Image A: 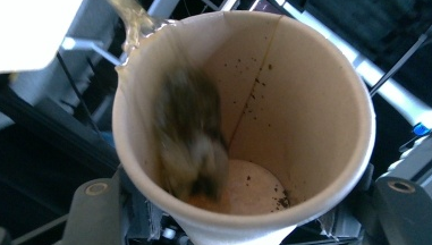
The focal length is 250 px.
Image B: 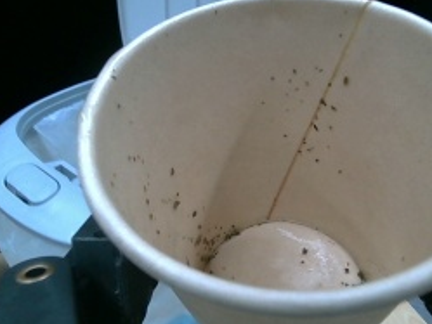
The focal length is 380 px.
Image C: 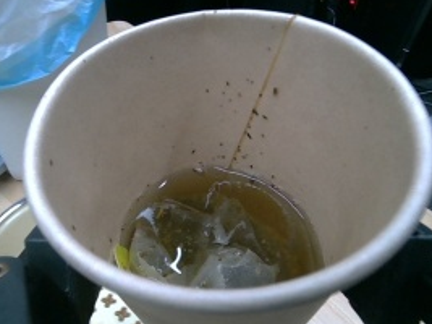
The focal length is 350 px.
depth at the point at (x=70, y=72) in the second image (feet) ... 4.6
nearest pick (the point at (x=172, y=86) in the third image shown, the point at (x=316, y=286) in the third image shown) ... point at (x=316, y=286) in the third image shown
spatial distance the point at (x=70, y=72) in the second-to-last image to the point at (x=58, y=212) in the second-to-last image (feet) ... 4.3
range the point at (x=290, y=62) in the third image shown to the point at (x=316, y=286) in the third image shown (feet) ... 0.2
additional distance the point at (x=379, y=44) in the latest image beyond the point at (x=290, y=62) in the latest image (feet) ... 5.5
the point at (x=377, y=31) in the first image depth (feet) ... 6.8
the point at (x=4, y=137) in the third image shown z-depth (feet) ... 1.1
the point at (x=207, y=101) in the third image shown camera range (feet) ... 0.4
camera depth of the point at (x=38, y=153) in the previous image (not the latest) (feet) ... 1.1
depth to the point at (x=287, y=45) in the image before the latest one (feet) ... 0.3
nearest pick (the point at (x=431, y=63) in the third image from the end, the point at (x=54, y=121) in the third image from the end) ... point at (x=54, y=121) in the third image from the end
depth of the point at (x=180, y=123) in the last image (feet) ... 0.4
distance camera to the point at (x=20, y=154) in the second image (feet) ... 0.9
